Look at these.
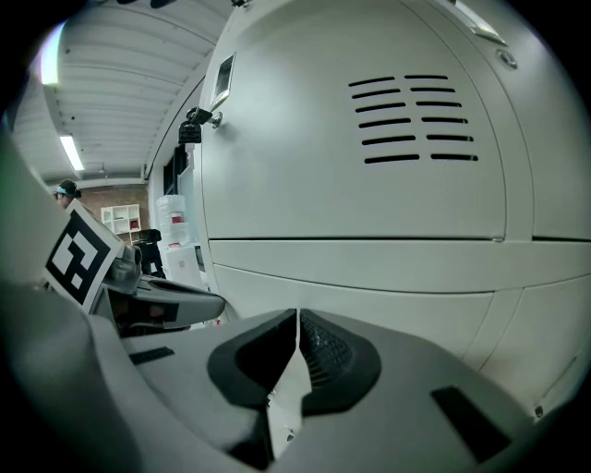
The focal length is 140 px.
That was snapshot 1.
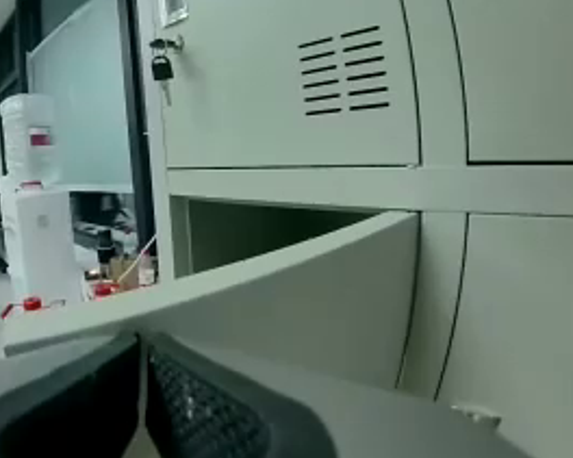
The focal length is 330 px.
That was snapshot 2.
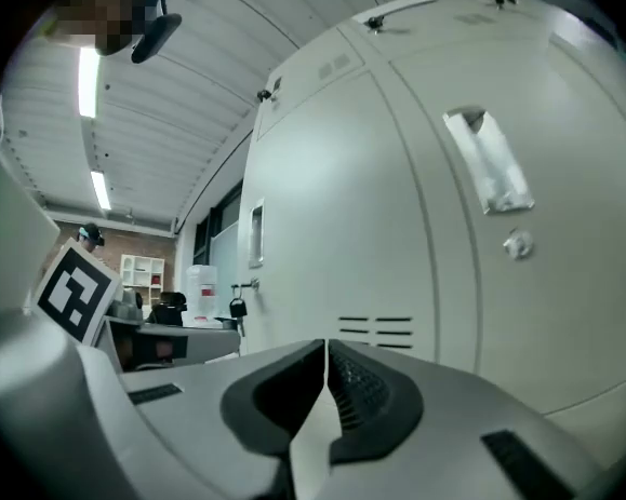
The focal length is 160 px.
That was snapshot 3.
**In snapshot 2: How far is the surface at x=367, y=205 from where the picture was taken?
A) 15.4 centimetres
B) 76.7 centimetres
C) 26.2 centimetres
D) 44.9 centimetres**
C

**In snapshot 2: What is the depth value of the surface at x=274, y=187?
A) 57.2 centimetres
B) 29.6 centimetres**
B

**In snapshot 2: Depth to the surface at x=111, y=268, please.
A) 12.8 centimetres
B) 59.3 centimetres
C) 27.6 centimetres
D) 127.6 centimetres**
D

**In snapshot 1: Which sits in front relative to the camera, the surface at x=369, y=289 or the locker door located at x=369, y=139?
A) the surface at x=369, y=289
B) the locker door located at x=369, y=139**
B

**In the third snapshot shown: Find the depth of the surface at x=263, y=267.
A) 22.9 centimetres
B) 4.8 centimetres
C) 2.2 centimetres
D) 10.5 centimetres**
A

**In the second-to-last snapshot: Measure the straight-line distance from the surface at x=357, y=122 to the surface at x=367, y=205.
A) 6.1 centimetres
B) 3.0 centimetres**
A

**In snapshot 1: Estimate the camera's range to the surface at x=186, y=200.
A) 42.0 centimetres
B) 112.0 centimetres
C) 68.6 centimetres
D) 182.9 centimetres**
D

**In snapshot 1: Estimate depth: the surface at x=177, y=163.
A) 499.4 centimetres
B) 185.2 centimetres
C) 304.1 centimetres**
B

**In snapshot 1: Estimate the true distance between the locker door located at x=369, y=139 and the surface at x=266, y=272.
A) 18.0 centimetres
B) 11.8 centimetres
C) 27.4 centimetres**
B

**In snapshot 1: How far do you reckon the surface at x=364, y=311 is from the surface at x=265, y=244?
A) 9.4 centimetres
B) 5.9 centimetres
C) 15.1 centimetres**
A

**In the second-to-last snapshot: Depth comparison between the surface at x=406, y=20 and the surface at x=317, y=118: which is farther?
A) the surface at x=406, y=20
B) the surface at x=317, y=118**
B

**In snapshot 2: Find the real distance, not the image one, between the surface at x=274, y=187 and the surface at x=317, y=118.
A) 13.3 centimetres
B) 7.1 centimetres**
B

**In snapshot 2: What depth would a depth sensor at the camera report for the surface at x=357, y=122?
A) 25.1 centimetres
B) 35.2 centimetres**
A

